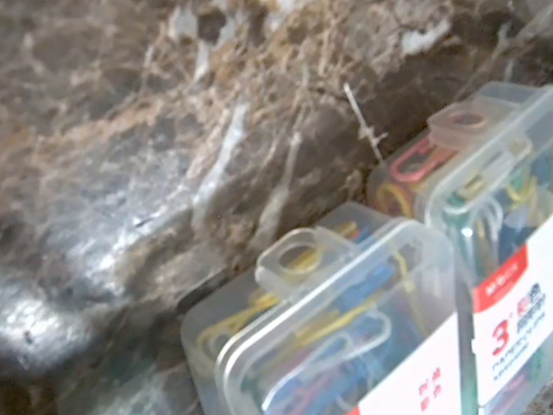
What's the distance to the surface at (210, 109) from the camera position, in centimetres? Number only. 10
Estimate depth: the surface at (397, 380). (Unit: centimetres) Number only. 11
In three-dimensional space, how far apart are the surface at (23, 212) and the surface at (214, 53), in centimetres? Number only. 4
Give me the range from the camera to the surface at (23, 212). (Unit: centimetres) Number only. 8
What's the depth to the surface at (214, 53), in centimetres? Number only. 10
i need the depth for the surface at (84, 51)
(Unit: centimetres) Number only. 8
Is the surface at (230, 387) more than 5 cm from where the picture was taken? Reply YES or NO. YES.
